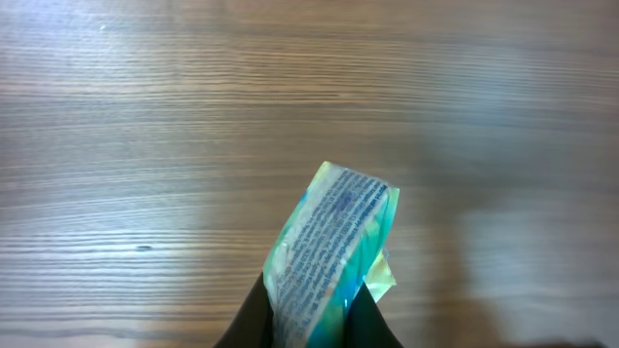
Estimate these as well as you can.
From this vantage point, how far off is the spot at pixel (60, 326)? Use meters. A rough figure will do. 0.32 m
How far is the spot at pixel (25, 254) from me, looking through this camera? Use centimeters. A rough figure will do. 29 cm
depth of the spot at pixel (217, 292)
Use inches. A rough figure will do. 13 in
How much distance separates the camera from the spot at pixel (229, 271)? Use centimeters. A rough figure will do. 32 cm
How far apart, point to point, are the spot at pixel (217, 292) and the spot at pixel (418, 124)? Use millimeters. 264 mm
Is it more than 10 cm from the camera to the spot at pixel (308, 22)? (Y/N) Y
